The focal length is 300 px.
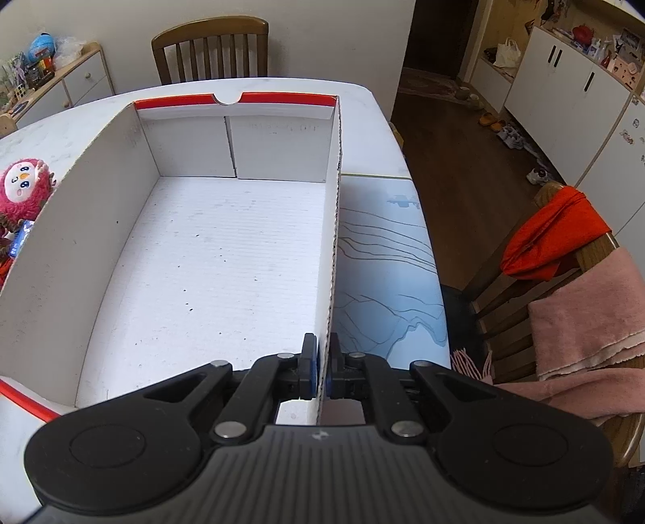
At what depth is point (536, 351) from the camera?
38.8 cm

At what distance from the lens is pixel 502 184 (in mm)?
1523

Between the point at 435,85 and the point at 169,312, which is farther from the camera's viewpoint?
the point at 435,85

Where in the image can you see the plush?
(23, 189)

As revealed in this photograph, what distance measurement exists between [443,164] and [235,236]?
5.258ft

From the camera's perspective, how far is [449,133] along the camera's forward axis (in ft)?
5.809

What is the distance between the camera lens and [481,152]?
1689mm

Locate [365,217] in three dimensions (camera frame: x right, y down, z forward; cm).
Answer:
(4.7, -5.0, 29.9)

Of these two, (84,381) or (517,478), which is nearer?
(517,478)

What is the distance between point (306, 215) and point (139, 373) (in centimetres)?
21.1

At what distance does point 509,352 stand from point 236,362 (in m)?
0.529

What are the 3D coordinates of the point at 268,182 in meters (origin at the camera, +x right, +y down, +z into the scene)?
(-0.056, -0.092, 0.314)

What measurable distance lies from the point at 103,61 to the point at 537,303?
1.671 meters

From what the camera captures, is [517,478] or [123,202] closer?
[517,478]

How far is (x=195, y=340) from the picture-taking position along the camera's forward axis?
219 mm

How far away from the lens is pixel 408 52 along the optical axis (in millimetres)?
2183

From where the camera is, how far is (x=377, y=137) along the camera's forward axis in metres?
0.382

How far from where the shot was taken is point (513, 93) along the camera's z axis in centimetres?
170.5
